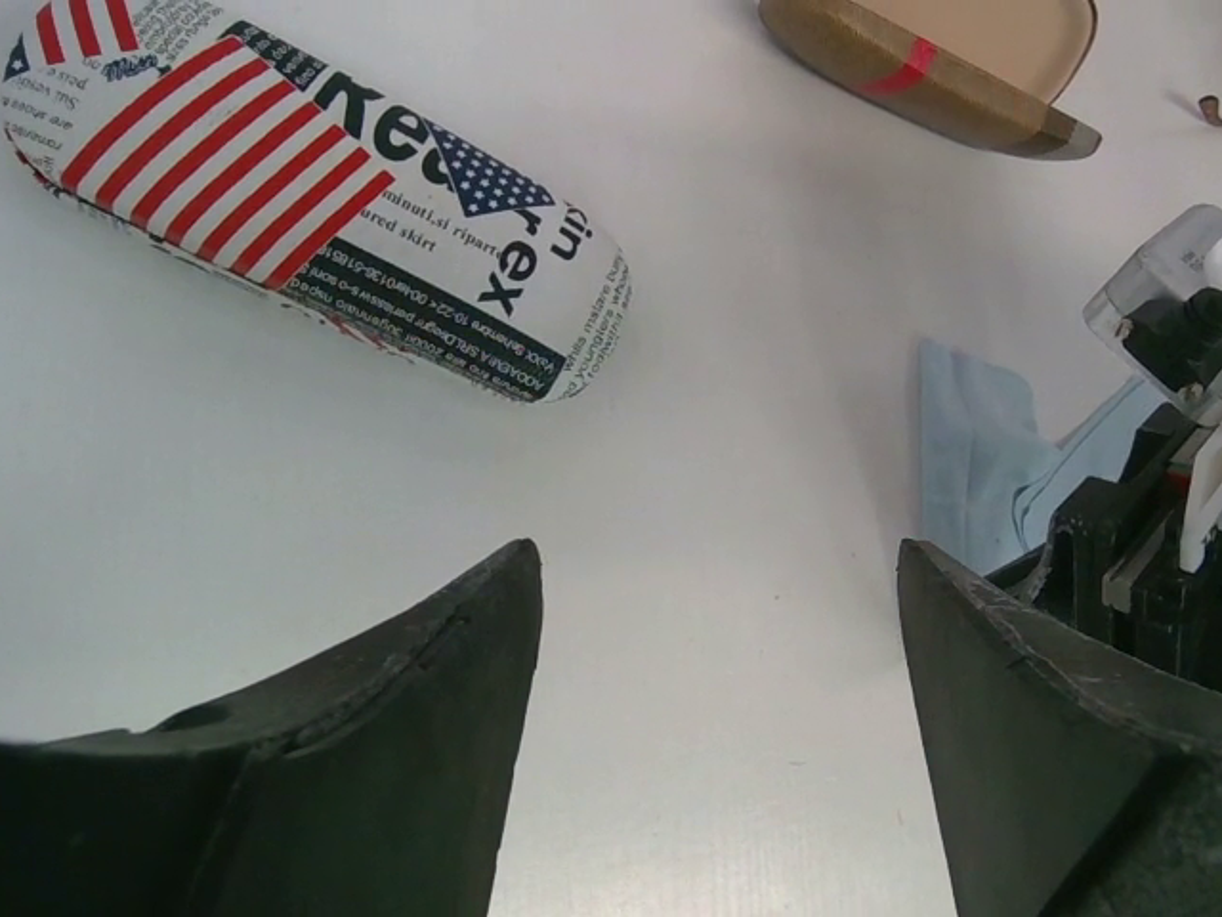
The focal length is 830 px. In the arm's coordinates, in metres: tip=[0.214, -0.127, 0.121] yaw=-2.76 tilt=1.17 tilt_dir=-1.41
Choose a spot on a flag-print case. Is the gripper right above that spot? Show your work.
Flag-print case: at (186, 125)
Where the gripper would land: (545, 601)
Error right in the picture ~ -0.104 m
Error up in the picture ~ 0.109 m
Picture right, in the arm's axes = (cos(yaw), sin(yaw)) = (cos(-2.76), sin(-2.76)) = (-0.928, -0.372)
Picture up, in the arm's axes = (-sin(yaw), cos(yaw)) = (0.372, -0.928)
Move = error right * picture right + error up * picture up = -0.104 * (-0.928, -0.372) + 0.109 * (0.372, -0.928) = (0.137, -0.062) m
Goal = tip + move = (0.214, -0.127) + (0.137, -0.062) = (0.351, -0.189) m
Length of the move = sqrt(0.137**2 + (-0.062)**2) = 0.150 m
Lined up (within 0.02 m)? 0.150 >= 0.02, so no
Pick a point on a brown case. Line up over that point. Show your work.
Brown case: at (888, 65)
Where the gripper would land: (545, 601)
Error right in the picture ~ 0.107 m
Error up in the picture ~ 0.196 m
Picture right, in the arm's axes = (cos(yaw), sin(yaw)) = (cos(-2.76), sin(-2.76)) = (-0.928, -0.372)
Picture up, in the arm's axes = (-sin(yaw), cos(yaw)) = (0.372, -0.928)
Move = error right * picture right + error up * picture up = 0.107 * (-0.928, -0.372) + 0.196 * (0.372, -0.928) = (-0.026, -0.222) m
Goal = tip + move = (0.214, -0.127) + (-0.026, -0.222) = (0.188, -0.349) m
Length of the move = sqrt((-0.026)**2 + (-0.222)**2) = 0.224 m
Lined up before the move (within 0.02 m)? 0.224 >= 0.02, so no
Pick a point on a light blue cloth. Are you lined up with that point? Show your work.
Light blue cloth: at (1001, 476)
Where the gripper would land: (545, 601)
Error right in the picture ~ 0.192 m
Error up in the picture ~ 0.058 m
Picture right, in the arm's axes = (cos(yaw), sin(yaw)) = (cos(-2.76), sin(-2.76)) = (-0.928, -0.372)
Picture up, in the arm's axes = (-sin(yaw), cos(yaw)) = (0.372, -0.928)
Move = error right * picture right + error up * picture up = 0.192 * (-0.928, -0.372) + 0.058 * (0.372, -0.928) = (-0.157, -0.125) m
Goal = tip + move = (0.214, -0.127) + (-0.157, -0.125) = (0.057, -0.252) m
Length of the move = sqrt((-0.157)**2 + (-0.125)**2) = 0.201 m
Lined up (within 0.02 m)? 0.201 >= 0.02, so no
